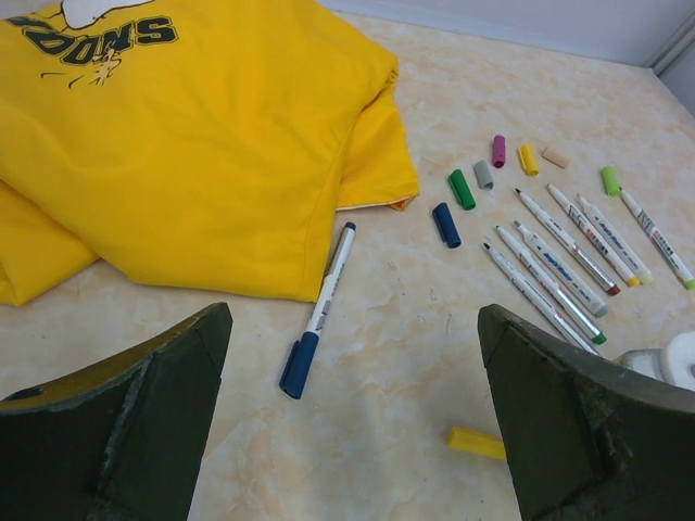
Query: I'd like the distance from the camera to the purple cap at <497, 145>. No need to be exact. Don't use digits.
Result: forty-five centimetres
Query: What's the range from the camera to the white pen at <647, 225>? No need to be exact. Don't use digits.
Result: forty-six centimetres
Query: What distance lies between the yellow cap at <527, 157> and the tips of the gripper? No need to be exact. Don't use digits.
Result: thirty-eight centimetres
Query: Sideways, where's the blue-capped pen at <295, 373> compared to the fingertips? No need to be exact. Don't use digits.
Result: left by four centimetres
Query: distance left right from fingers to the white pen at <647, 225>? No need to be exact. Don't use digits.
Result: right by thirty-two centimetres
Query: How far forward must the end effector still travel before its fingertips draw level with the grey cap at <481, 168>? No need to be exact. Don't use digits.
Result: twenty-six centimetres
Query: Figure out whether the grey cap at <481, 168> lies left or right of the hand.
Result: right
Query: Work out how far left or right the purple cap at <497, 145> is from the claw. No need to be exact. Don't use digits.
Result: right by fifteen centimetres
